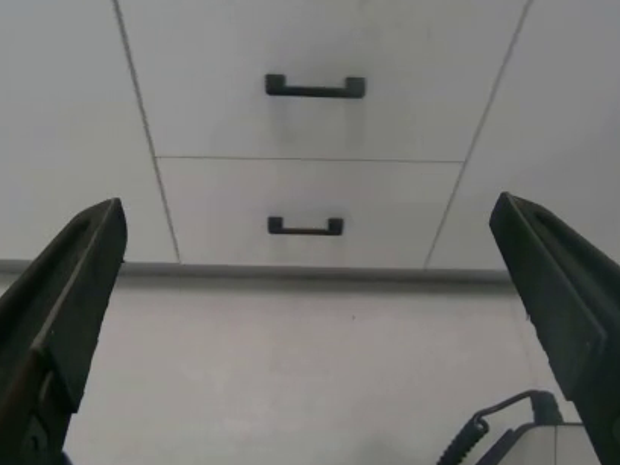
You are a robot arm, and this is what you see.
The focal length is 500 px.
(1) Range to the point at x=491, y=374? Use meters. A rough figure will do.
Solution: Close to 0.77 meters.
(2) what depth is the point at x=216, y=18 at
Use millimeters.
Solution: Roughly 436 millimeters.
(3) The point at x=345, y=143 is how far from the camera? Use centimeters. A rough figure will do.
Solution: The camera is 56 centimeters from the point at x=345, y=143.
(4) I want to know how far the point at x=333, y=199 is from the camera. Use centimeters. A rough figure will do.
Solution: Somewhere near 63 centimeters.
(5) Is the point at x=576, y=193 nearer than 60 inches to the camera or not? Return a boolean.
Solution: True
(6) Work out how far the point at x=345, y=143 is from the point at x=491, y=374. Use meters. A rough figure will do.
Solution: Best guess: 0.45 meters.
